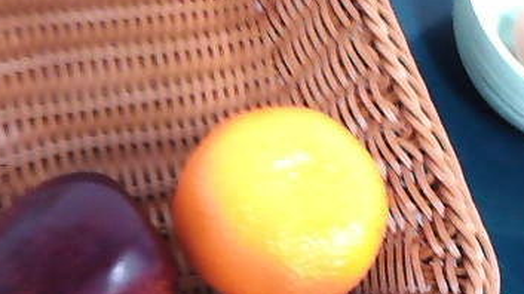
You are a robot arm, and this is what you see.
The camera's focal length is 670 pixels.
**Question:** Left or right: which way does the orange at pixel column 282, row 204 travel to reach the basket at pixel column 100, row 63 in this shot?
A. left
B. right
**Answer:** A

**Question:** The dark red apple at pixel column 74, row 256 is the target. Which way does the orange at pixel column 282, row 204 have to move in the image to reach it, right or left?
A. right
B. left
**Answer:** B

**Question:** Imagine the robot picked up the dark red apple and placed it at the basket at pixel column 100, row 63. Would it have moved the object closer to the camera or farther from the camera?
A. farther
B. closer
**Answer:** A

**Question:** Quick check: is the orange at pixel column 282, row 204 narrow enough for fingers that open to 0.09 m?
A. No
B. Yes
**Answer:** B

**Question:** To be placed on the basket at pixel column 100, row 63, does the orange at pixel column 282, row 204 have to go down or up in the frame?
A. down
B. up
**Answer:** B

